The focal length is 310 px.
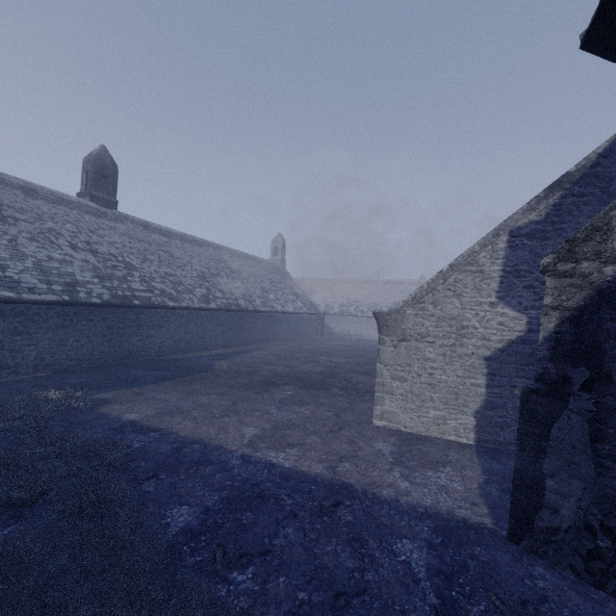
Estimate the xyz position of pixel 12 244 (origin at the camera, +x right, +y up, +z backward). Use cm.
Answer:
(-1230, 262, -1280)

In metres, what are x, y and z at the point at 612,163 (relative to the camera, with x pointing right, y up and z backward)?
(7.05, 3.35, -7.13)

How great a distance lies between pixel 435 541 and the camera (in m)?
4.42

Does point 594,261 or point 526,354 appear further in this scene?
point 526,354

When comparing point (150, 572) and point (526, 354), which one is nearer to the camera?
point (150, 572)

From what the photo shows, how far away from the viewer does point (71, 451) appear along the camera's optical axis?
5.60 meters

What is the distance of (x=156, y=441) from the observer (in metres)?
6.97

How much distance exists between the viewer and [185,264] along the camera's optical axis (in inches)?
896

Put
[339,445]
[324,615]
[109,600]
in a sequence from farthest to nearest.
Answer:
[339,445] > [324,615] > [109,600]

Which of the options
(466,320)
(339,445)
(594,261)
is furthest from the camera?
(466,320)

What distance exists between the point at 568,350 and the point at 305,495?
15.0 ft

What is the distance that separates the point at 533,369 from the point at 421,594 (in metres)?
6.09

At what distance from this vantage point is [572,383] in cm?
408

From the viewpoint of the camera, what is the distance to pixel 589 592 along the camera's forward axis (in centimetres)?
373

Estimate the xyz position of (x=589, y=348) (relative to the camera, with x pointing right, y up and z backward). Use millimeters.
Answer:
(3613, -525, -3953)

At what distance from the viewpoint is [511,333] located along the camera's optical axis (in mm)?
7734

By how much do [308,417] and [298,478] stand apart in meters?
3.38

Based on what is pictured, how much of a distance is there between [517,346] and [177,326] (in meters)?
16.7

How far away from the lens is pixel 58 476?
4.96 m

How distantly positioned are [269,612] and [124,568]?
61.8 inches

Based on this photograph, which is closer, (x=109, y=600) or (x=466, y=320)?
(x=109, y=600)

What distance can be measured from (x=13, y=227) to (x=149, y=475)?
14.5 m

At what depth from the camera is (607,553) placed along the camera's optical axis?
147 inches
